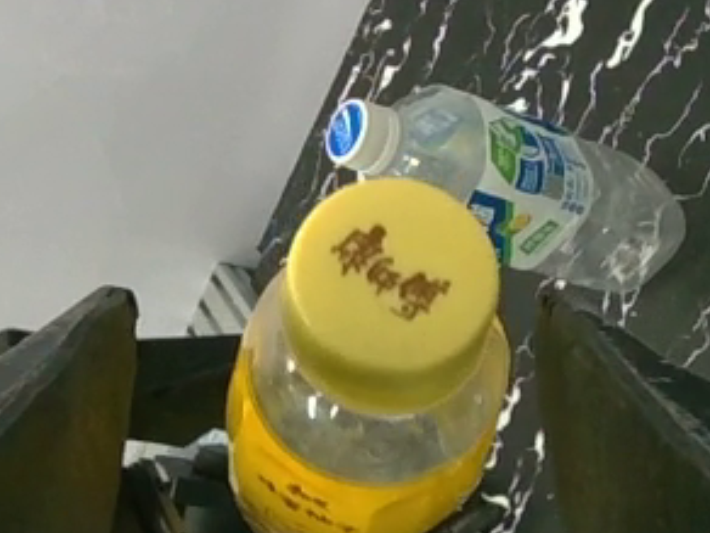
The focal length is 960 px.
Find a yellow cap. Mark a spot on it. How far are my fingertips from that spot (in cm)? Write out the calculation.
Where the fingertips would meet: at (338, 314), depth ≈ 14.9 cm
Yellow cap: at (392, 266), depth ≈ 13.3 cm
Forward = object depth - fingertip depth = 13.3 - 14.9 = -1.6 cm
Right of the fingertips ≈ 0.8 cm
Down from the fingertips ≈ -0.9 cm
Straight-line distance = √(forward² + right² + down²) = √((-1.6)² + 0.8² + (-0.9)²) = 2.0 cm
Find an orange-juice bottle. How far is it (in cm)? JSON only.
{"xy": [370, 380], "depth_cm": 13.3}
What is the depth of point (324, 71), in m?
0.844
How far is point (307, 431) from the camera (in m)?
0.167
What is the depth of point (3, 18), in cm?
73.4
